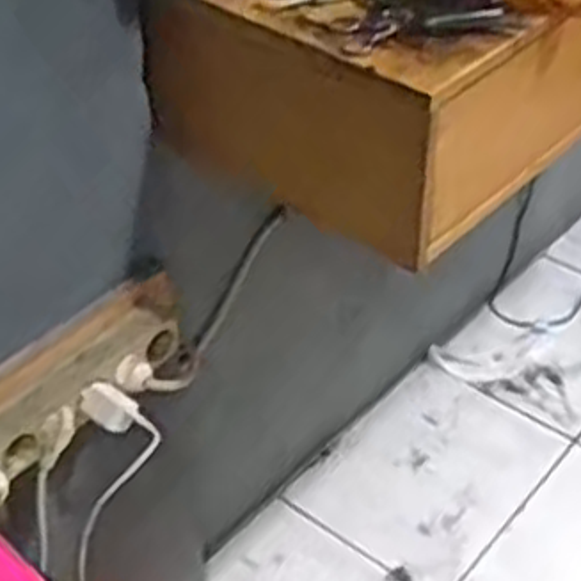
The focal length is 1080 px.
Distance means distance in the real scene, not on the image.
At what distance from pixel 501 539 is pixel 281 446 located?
0.35 m

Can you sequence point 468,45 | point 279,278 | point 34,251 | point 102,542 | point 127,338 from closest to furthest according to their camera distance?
point 468,45, point 34,251, point 127,338, point 102,542, point 279,278

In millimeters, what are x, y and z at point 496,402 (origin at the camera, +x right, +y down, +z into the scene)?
(345, 187, 1811)

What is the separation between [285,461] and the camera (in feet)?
5.50

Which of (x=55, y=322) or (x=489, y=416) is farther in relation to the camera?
(x=489, y=416)

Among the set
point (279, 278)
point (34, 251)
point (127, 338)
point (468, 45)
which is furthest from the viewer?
point (279, 278)

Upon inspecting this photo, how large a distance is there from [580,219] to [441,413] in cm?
60.5

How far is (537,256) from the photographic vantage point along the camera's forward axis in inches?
80.85

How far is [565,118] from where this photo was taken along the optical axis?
3.465ft

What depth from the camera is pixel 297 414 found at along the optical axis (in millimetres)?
1699

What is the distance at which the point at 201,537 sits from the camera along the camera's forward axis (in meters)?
1.57

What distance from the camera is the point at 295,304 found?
1704 mm

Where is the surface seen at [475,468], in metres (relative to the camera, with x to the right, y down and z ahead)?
(0.288, 0.277, 1.693)

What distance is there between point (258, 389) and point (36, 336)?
720 mm

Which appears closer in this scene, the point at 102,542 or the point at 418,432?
the point at 102,542

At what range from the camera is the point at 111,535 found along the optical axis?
1.54 m

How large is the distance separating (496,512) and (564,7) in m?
0.89

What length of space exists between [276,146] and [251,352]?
69.3 centimetres

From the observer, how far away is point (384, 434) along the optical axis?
1.73 metres

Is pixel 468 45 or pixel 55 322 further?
pixel 55 322

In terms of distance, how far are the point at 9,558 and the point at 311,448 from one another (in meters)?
0.91

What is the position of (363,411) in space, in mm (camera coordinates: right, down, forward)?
(119, 196, 1762)

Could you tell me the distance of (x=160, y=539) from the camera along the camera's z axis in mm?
1554
